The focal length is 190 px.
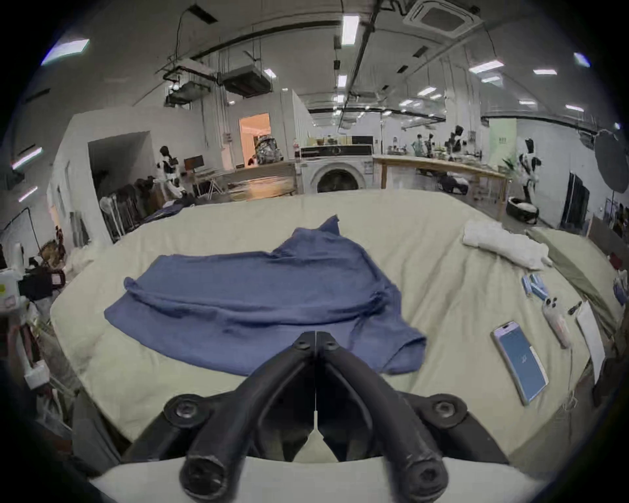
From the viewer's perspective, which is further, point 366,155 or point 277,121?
point 277,121

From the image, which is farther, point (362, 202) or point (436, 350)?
point (362, 202)

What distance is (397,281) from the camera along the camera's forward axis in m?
0.344

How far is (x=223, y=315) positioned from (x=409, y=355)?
0.304 metres

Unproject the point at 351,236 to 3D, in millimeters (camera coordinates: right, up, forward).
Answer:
(104, 43, 519)

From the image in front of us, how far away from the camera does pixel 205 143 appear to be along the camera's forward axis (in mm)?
4894

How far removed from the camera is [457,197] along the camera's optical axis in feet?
10.215

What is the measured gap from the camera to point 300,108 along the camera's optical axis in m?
5.601

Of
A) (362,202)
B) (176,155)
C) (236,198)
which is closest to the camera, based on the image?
(362,202)

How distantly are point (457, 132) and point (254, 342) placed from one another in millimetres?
4820

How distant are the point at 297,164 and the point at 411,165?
0.966 m

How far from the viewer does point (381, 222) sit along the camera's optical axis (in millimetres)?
587

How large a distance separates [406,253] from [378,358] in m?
0.286

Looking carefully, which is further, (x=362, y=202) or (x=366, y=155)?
(x=366, y=155)

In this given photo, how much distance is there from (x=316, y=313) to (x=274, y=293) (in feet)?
0.330

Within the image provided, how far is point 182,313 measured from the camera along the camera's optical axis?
0.299 m

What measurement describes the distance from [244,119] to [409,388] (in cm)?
742.1

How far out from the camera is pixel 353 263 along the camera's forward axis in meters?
0.401

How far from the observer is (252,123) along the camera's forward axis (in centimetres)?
527.0

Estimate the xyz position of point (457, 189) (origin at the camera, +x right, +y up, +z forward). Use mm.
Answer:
(3125, 1364, 3128)

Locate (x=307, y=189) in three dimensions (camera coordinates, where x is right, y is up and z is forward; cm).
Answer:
(-5.7, 53.1, 153.2)

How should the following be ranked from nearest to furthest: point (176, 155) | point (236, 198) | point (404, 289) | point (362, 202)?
point (404, 289)
point (362, 202)
point (236, 198)
point (176, 155)

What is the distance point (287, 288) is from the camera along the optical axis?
1.167 ft
